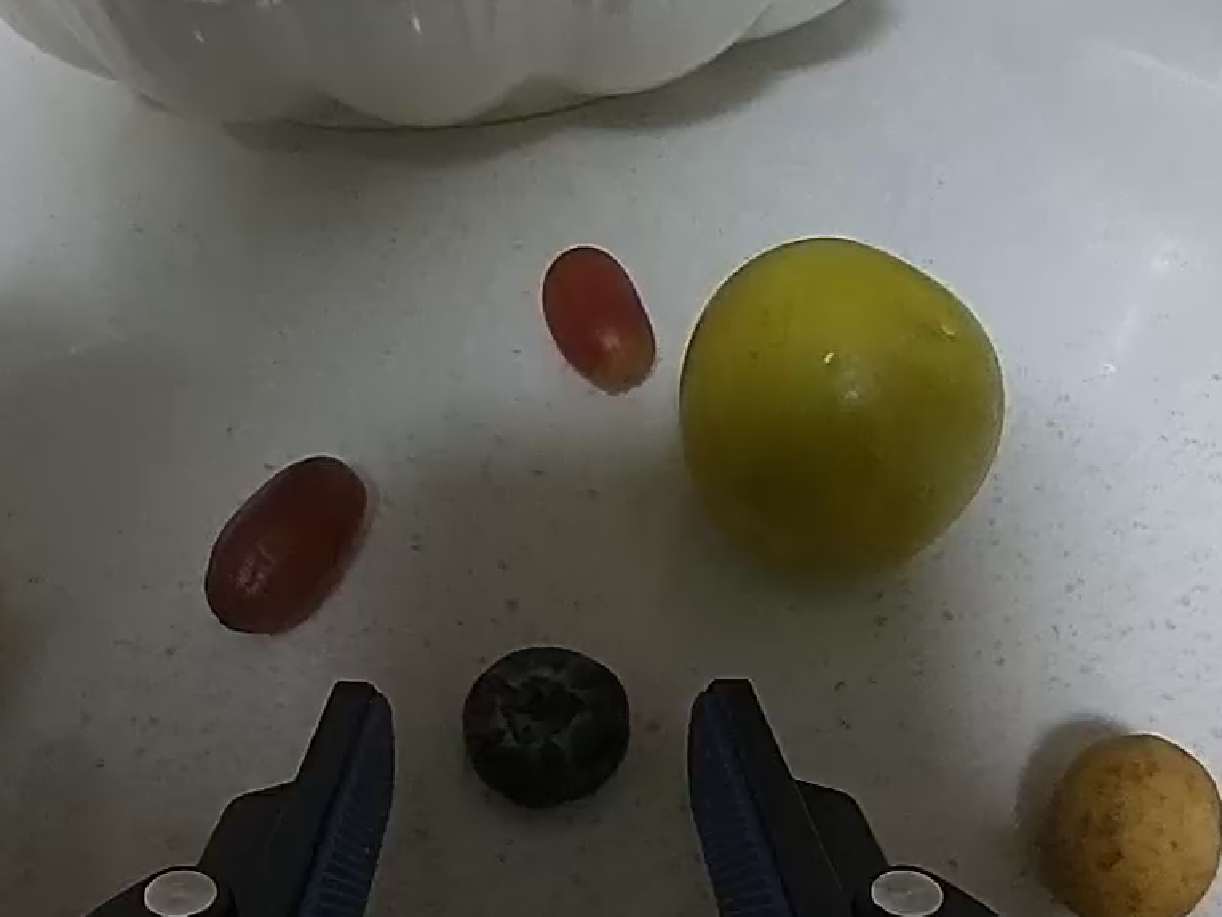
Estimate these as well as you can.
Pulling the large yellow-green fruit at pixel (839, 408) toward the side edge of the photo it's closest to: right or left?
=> right
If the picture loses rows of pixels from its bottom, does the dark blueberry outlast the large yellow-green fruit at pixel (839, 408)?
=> no
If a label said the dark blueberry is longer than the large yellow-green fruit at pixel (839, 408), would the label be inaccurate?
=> yes
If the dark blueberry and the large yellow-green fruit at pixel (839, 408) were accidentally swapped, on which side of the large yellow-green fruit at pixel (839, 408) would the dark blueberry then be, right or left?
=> right
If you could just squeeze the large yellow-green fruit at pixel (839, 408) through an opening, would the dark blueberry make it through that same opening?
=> yes
